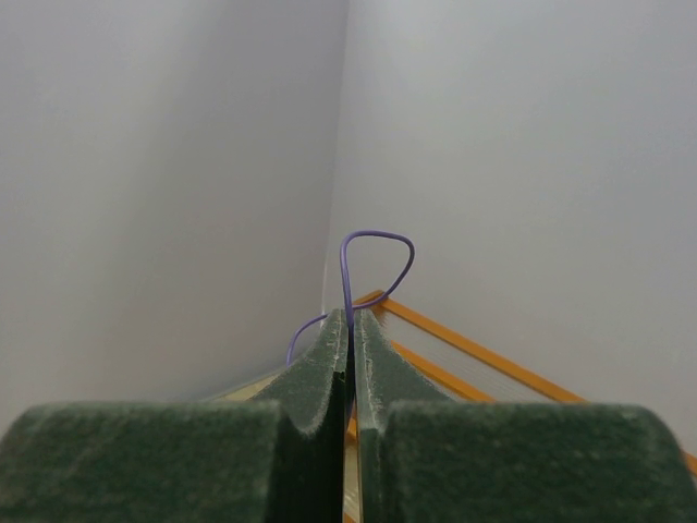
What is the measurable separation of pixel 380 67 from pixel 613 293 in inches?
20.22

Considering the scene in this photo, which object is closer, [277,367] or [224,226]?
[224,226]

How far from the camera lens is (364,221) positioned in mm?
919

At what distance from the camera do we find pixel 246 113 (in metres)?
0.800

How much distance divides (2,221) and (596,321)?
79.3 cm

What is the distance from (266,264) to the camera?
0.951 metres

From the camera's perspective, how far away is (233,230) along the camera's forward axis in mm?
870

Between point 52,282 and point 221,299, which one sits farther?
point 221,299

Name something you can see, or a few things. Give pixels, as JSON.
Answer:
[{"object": "thin purple cable", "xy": [376, 253]}]

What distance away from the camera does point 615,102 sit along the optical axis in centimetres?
53.1

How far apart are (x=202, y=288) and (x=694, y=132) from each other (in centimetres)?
76.4

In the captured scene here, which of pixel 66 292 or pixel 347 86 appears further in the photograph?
pixel 347 86

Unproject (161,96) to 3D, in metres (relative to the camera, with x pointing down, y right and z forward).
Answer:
(-0.244, -0.276, 0.704)

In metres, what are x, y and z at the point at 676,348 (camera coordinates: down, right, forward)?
(0.100, 0.378, 0.532)

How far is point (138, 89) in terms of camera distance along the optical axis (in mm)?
682

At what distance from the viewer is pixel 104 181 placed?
0.697 meters

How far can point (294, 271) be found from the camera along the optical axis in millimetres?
1004

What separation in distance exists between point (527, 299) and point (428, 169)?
0.257m
